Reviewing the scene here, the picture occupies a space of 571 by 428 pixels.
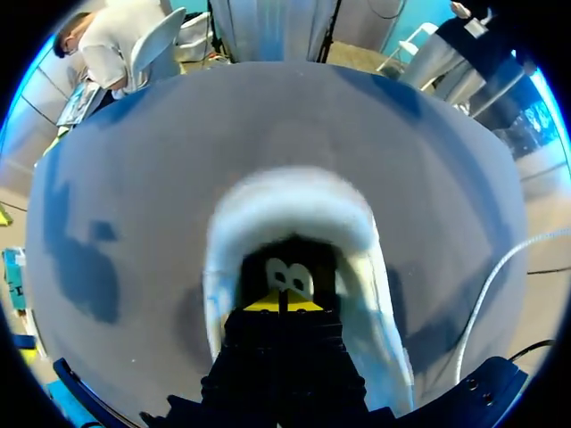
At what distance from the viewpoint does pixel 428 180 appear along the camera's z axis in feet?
0.572

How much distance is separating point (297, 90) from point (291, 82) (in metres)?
0.018

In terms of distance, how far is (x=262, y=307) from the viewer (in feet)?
0.293

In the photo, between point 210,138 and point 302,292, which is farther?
point 210,138

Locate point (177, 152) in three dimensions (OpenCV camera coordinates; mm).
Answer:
(-113, -70, 168)

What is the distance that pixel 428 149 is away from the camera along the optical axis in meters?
0.182

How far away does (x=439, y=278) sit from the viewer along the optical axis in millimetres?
155

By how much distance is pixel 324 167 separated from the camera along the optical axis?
0.557 feet

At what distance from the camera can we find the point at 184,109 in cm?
17.9

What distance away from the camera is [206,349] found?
138mm

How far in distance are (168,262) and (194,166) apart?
9.7 centimetres

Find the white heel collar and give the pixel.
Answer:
(294, 201)

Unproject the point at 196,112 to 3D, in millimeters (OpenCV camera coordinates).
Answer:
(-101, -123, 177)

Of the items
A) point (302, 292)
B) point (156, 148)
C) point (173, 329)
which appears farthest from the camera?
point (156, 148)

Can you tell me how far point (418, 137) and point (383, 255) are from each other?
16.6 centimetres

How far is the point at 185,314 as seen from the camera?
143mm

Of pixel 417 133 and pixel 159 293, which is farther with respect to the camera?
pixel 417 133

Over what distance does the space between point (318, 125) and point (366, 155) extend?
59 mm
